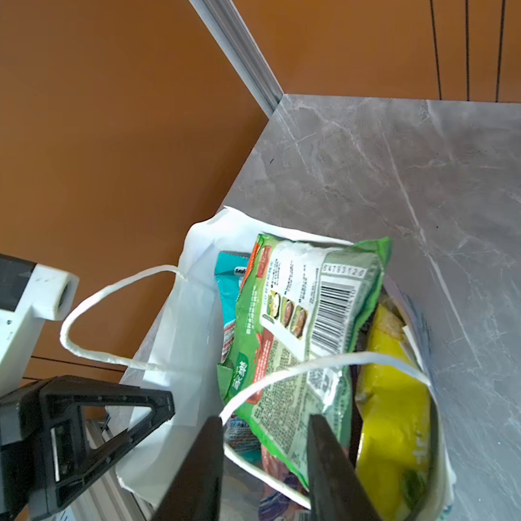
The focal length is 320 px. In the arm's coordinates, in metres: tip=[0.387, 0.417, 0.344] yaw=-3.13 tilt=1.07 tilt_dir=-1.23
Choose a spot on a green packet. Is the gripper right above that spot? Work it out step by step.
Green packet: pixel (301, 328)
Where the gripper would land: (421, 444)
Offset right in the image: about -0.020 m
Offset up in the image: about 0.053 m
Image right, in the arm's axes = (cos(yaw), sin(yaw)) = (cos(-3.13), sin(-3.13)) = (-1.000, -0.012)
Image up, in the arm's axes = (-sin(yaw), cos(yaw)) = (0.012, -1.000)
Move = offset right * image right + offset up * image up = -0.020 * (-1.000, -0.012) + 0.053 * (0.012, -1.000) = (0.021, -0.053) m
New position = tip + move = (0.387, 0.417) + (0.021, -0.053) = (0.408, 0.364) m
Distance to move = sqrt(0.021^2 + (-0.053)^2) = 0.057 m
Lined up (within 0.02 m)? 0.057 >= 0.02, so no
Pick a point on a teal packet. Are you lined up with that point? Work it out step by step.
Teal packet: pixel (228, 289)
Where the gripper would land: (421, 444)
Offset right in the image: about -0.102 m
Offset up in the image: about 0.105 m
Image right, in the arm's axes = (cos(yaw), sin(yaw)) = (cos(-3.13), sin(-3.13)) = (-1.000, -0.012)
Image up, in the arm's axes = (-sin(yaw), cos(yaw)) = (0.012, -1.000)
Move = offset right * image right + offset up * image up = -0.102 * (-1.000, -0.012) + 0.105 * (0.012, -1.000) = (0.103, -0.104) m
New position = tip + move = (0.387, 0.417) + (0.103, -0.104) = (0.490, 0.313) m
Distance to move = sqrt(0.103^2 + (-0.104)^2) = 0.146 m
Lined up (within 0.02 m)? 0.146 >= 0.02, so no
